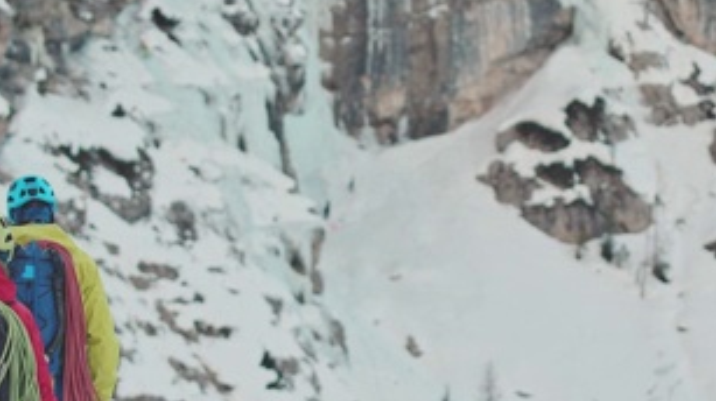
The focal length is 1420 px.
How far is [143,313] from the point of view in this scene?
24961mm

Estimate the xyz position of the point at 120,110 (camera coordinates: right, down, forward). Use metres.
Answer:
(-4.84, -1.83, 29.28)

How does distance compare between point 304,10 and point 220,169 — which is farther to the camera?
point 304,10

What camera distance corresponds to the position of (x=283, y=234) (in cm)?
3400

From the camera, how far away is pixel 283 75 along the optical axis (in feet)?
131

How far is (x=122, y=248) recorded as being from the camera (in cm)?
2629

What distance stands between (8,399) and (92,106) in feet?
79.6

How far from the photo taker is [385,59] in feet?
162

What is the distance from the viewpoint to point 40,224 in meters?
6.44

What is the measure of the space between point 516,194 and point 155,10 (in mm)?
17871

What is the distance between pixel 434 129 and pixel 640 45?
826cm

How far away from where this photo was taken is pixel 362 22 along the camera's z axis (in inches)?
1930

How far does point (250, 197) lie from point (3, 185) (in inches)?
358

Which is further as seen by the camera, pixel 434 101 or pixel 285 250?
pixel 434 101

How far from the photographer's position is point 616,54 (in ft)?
168

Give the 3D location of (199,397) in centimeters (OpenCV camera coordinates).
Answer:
(-267, 332, 2402)

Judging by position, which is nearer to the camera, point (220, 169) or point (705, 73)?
point (220, 169)

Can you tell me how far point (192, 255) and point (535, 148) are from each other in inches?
879

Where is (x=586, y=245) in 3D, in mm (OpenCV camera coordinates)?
(7566, 1504, 46651)

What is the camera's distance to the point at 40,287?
6151mm

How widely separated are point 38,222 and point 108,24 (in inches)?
970
